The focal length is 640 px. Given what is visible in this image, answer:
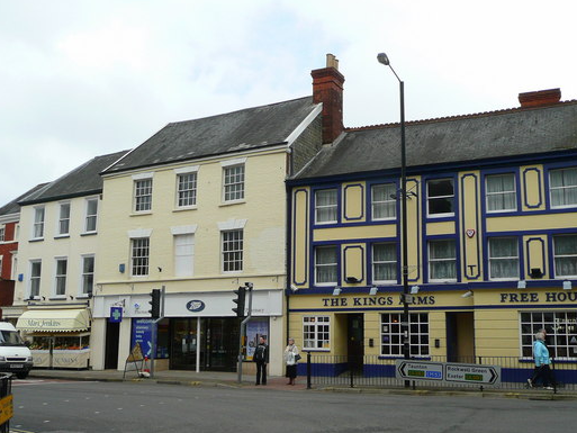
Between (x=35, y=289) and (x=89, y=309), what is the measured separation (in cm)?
514

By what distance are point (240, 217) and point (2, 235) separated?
71.1 ft

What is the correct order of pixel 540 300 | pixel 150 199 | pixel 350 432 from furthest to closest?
pixel 150 199, pixel 540 300, pixel 350 432

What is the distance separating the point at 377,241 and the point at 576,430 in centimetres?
1466

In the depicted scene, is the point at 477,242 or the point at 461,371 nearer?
the point at 461,371

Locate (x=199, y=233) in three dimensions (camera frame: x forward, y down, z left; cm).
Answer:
(2873, 76, 398)

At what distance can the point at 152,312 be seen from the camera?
978 inches

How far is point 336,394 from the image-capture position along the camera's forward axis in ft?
63.1

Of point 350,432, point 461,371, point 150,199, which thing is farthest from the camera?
point 150,199

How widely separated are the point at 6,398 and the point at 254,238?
17476 mm

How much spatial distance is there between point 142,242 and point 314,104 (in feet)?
34.6

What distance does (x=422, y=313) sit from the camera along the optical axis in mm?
24035

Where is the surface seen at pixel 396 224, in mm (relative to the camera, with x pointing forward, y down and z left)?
(24835, 308, -4231)

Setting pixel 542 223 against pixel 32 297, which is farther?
pixel 32 297

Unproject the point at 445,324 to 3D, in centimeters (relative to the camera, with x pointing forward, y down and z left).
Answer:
(2342, 402, -586)

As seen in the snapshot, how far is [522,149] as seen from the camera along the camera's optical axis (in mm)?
23513

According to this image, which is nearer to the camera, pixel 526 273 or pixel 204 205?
pixel 526 273

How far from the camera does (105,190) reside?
32351mm

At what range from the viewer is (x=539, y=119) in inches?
996

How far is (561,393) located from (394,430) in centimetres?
890

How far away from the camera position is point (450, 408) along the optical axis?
47.6ft

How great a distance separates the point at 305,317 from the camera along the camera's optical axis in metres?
26.0

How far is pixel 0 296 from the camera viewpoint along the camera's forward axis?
124 feet
